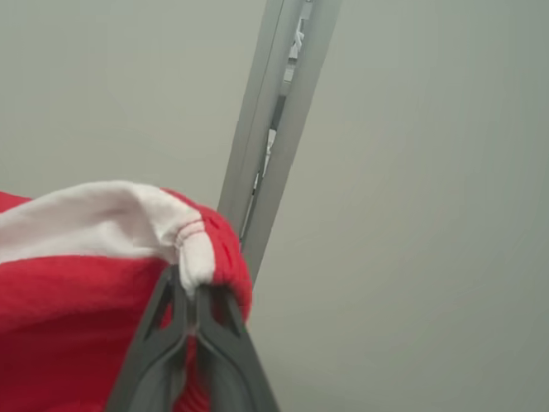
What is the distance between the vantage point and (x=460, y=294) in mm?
444

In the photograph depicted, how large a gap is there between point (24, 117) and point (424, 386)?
0.70 meters

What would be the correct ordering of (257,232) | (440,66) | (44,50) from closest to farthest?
(440,66)
(257,232)
(44,50)

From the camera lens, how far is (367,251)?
0.47 meters

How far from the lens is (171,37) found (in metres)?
0.52

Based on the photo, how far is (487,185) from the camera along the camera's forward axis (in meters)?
0.43

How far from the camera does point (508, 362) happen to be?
43.3cm

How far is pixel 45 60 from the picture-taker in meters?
0.60

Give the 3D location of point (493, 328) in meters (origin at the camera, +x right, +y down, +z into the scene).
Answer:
(0.209, 0.121, 0.436)

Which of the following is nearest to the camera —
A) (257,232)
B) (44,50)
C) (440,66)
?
(440,66)

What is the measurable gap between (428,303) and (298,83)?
0.893ft

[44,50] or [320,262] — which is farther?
[44,50]

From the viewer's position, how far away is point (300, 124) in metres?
0.48

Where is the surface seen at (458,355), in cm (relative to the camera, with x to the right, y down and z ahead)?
(18.5, 15.4, 44.8)

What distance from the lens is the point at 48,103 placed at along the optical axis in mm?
608

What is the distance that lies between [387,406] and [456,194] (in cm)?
24.6

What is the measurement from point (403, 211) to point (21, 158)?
0.60 m

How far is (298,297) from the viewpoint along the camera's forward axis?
1.655ft

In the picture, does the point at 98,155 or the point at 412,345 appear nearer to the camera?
the point at 412,345

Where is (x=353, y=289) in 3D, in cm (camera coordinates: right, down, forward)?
(8.6, 9.4, 48.0)

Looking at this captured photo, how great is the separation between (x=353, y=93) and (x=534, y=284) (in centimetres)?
25.0

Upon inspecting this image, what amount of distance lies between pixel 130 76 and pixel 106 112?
66 mm
